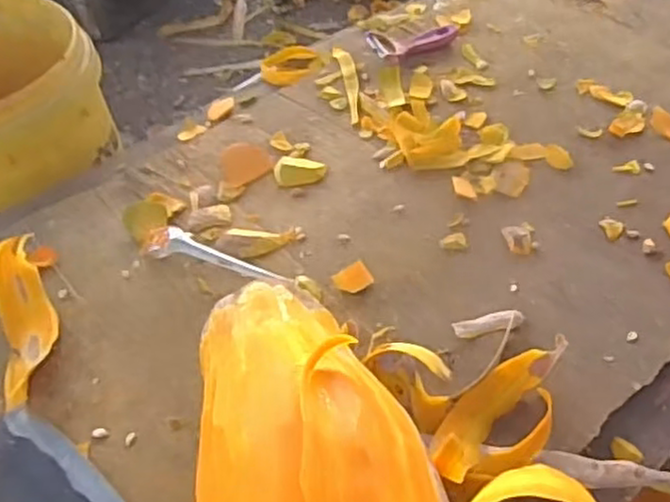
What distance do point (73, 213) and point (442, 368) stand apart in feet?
1.522

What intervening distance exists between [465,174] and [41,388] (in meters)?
0.477

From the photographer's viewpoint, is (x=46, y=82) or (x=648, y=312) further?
(x=46, y=82)

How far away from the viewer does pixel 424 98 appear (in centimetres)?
88.7

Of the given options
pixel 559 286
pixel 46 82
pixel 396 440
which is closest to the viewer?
pixel 396 440

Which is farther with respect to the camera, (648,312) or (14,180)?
(14,180)

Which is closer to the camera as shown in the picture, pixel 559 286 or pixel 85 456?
pixel 85 456

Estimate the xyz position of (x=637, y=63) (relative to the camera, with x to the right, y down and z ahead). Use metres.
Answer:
(0.414, -0.255, 0.902)

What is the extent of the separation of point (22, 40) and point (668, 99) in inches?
35.87

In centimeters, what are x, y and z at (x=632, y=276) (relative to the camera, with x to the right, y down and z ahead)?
(30.9, 2.6, 67.9)

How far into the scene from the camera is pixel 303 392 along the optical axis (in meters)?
0.422

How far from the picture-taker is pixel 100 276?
0.758m

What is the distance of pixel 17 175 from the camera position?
91.9 cm

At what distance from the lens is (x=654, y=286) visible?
0.667 metres

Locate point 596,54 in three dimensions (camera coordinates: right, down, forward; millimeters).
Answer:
(364, -270, 922)

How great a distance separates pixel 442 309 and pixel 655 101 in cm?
43.2

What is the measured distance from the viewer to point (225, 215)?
2.636 feet

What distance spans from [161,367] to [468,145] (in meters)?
0.418

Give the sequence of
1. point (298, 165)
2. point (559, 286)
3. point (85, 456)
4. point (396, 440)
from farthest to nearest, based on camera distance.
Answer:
point (298, 165) → point (559, 286) → point (85, 456) → point (396, 440)

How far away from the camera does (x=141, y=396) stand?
654mm

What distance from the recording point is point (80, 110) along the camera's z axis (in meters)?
0.964

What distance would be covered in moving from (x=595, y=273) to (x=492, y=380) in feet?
0.599

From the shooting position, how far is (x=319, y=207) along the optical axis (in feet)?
2.586
